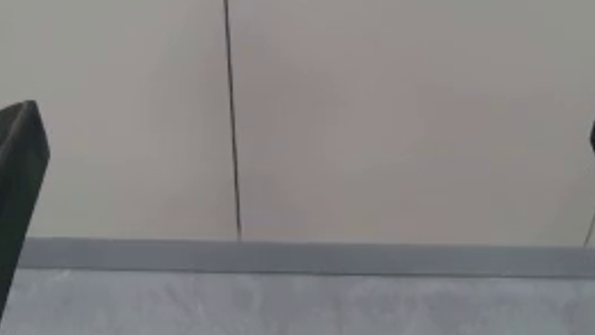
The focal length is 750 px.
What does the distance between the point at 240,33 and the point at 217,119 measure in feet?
0.36

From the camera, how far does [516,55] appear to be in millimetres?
734

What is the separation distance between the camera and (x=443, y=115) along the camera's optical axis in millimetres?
782

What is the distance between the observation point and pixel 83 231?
90.1 cm

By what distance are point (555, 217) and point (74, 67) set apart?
563 millimetres

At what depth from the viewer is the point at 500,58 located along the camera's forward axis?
28.92 inches

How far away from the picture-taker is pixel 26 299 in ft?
3.23

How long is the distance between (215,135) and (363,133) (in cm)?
15.9

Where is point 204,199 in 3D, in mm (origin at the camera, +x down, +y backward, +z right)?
(36, -867, -110)

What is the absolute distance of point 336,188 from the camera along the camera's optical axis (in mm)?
854

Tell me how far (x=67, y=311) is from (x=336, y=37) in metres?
0.53

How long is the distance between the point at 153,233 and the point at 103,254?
0.13m

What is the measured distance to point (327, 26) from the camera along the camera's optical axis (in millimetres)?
713

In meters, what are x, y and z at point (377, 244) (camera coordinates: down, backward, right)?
(0.094, -0.919, 0.095)

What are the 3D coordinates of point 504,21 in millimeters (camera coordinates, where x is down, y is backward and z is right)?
(-138, -710, 194)

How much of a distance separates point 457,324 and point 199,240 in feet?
1.13

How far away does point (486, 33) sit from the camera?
0.72 meters

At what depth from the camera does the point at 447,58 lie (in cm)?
73.5
